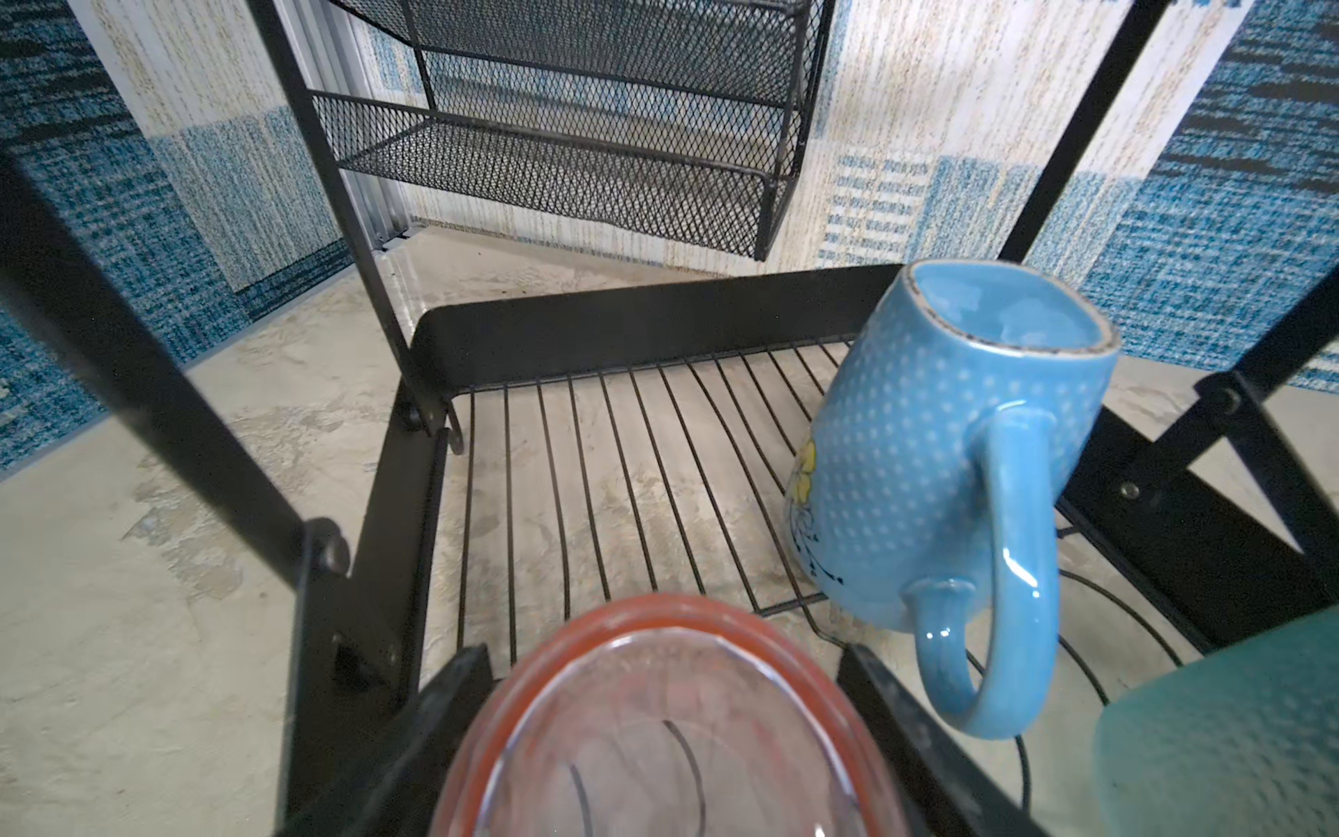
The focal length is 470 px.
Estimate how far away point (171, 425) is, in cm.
6.9
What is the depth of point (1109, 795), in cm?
13.4
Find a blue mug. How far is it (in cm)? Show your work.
Location: (955, 420)
Edge pixels: (797, 459), (1052, 511)
Size in pixels = sqrt((1052 - 797)^2 + (511 - 459)^2) = 260 px
True size ≈ 7.6 cm
Depth = focal length * true size / size in pixels = 470 * 7.6 / 260 = 13.7 cm
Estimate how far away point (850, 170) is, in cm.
36.9
